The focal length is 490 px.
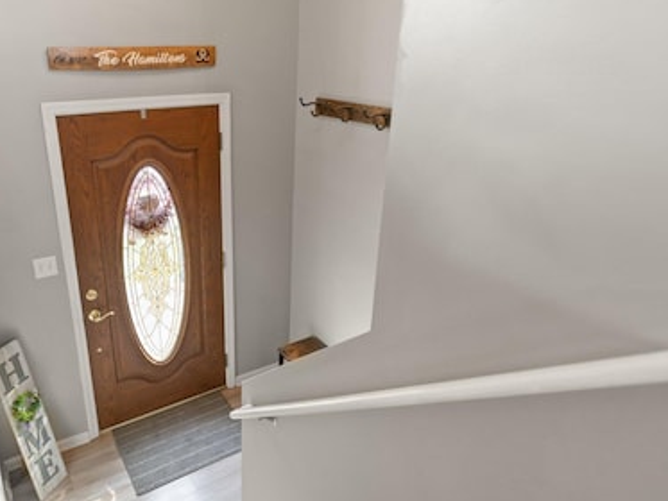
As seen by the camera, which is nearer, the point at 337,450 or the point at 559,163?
the point at 559,163

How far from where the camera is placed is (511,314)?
845 millimetres

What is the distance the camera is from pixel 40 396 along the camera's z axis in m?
2.76

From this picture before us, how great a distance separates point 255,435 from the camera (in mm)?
2015

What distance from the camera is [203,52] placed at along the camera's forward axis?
2.65 metres

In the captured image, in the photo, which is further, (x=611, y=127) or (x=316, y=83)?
(x=316, y=83)

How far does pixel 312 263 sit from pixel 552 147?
106 inches

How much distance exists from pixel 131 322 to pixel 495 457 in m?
2.61

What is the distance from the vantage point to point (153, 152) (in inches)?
107

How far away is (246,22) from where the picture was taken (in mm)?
2776

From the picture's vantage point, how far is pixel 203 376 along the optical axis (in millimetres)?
3492

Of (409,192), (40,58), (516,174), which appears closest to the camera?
(516,174)

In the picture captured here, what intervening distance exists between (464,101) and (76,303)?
2604mm

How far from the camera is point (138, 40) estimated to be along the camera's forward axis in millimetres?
2439

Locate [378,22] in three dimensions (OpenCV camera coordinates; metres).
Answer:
(0.22, -1.18, 2.53)

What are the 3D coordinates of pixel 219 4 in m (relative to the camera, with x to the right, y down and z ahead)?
(-0.66, -1.40, 2.64)

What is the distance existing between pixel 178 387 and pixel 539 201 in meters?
3.15

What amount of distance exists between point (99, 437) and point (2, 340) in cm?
97

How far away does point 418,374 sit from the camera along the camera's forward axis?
1.04 metres

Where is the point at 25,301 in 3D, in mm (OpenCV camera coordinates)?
(-1722, 284, 2545)

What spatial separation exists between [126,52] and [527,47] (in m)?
2.26

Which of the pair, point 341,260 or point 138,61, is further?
point 341,260

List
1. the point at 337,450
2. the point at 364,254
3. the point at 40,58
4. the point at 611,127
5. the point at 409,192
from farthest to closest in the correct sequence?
1. the point at 364,254
2. the point at 40,58
3. the point at 337,450
4. the point at 409,192
5. the point at 611,127
